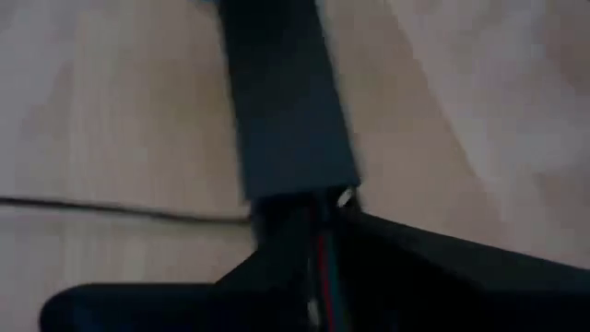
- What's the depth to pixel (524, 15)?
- I'd say 284 millimeters.
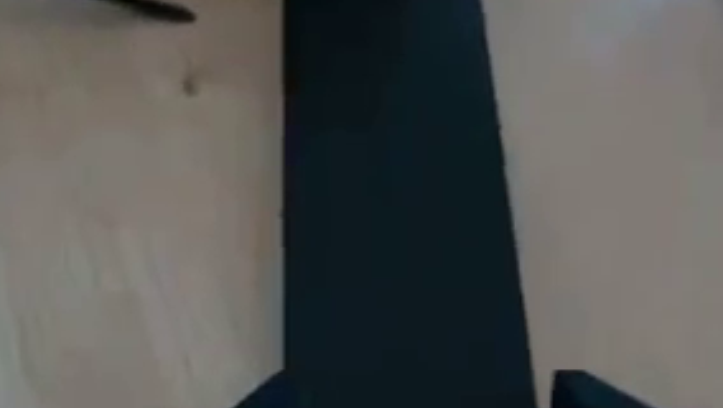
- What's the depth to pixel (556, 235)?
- I'd say 194 millimeters.
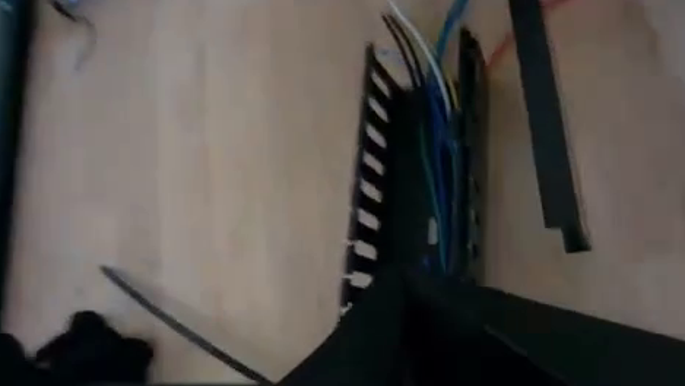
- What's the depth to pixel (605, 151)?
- I'd say 203 millimeters.
